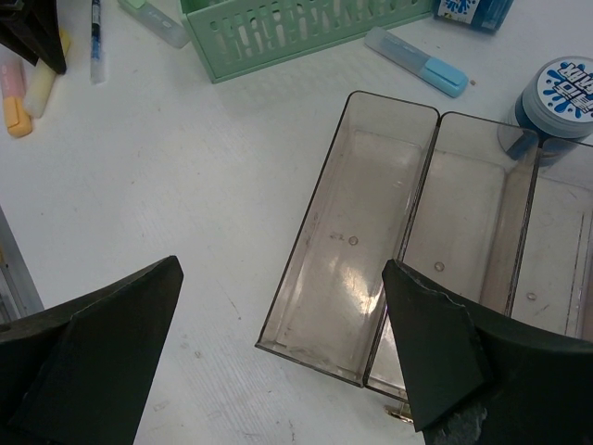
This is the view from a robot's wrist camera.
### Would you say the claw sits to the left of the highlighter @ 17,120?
no

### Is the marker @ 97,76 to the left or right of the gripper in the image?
left

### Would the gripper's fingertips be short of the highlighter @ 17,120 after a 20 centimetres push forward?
yes

